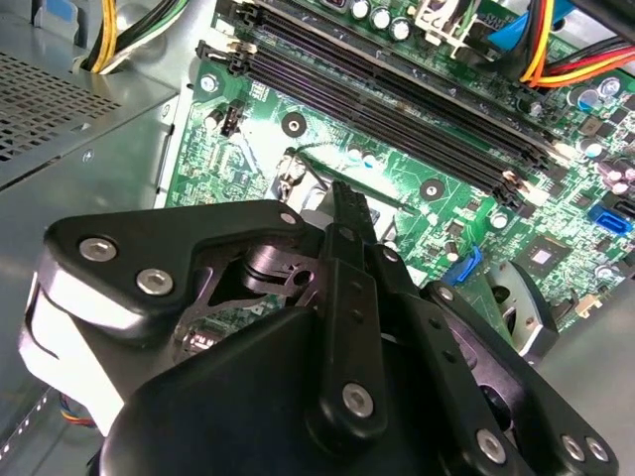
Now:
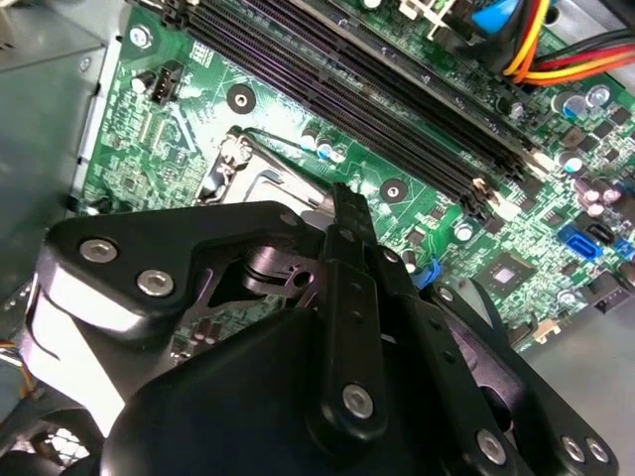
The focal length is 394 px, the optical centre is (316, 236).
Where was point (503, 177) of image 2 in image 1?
[530, 167]
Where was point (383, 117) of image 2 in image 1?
[417, 127]
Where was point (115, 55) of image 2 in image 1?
[187, 100]
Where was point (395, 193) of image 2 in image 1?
[433, 192]
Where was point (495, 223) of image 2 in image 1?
[527, 209]
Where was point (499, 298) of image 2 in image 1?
[539, 279]
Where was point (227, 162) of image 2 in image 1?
[285, 179]
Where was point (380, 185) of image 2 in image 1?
[419, 186]
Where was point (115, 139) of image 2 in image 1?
[189, 169]
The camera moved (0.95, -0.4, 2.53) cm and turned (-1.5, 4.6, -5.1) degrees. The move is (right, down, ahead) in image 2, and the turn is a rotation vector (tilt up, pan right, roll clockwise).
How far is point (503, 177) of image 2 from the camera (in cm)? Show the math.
Match in image 1: (530, 167)
Lens distortion: small
Without the rotation = (530, 167) rotated by (1.5, -4.6, 5.1) degrees = (497, 177)
Shift in x = 497 - 503 = -6 px, too small to triangulate
Estimated depth ≈ 15.1 cm
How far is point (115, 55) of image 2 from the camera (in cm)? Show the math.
Match in image 1: (187, 100)
Lens distortion: small
Without the rotation = (187, 100) rotated by (1.5, -4.6, 5.1) degrees = (163, 71)
Shift in x = 163 - 115 = 48 px
Pixels from centre = 163 - 316 = -153 px
Depth = (focal length × move right - pixels from centre × move ahead) / shift = (394 × 0.95 - (-153) × 2.53) / 48 = (374.3 - (-387.09)) / 48 = 761.39 / 48 = 15.9 cm
